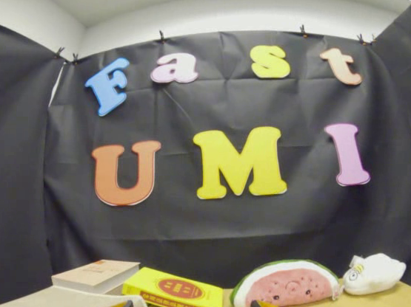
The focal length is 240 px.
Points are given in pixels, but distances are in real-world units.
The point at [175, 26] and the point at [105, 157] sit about 101.2 centimeters from each other.
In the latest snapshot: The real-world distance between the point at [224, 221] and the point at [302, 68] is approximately 92.6 centimeters.
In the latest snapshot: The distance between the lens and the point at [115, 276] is 54.5 centimeters.
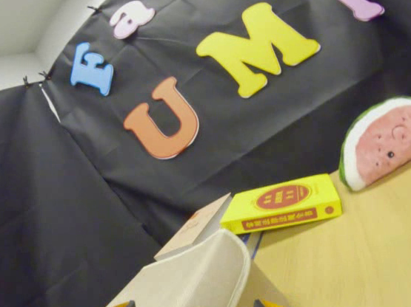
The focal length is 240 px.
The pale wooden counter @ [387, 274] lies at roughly 18.9 centimeters from the camera.
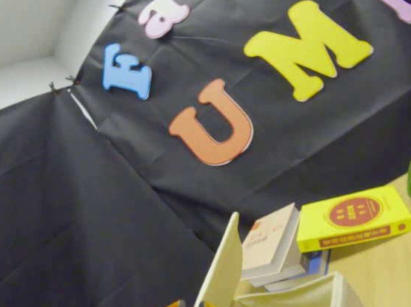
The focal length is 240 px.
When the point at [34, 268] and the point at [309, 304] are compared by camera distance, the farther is the point at [34, 268].
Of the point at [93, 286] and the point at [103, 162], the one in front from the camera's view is the point at [93, 286].
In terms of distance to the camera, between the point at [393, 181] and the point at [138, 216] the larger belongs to the point at [138, 216].
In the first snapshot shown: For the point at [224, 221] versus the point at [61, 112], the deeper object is the point at [61, 112].
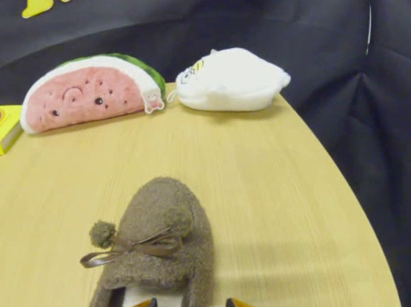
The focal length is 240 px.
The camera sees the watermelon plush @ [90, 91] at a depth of 39.3 centimeters.
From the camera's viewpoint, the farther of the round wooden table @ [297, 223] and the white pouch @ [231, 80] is the white pouch.
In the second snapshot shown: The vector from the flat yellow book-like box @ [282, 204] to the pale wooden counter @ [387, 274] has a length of 30.2 centimeters.
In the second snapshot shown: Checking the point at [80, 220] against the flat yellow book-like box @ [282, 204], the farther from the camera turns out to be the point at [80, 220].
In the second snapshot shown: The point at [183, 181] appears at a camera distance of 98.6 centimeters.
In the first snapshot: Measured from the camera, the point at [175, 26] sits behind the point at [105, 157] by 24.8 centimeters.
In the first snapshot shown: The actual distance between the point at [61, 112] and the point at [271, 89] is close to 105.0 centimeters.
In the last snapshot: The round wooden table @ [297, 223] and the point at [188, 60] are 62.2 centimeters apart.
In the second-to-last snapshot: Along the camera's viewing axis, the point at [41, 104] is 105.7 centimeters out.
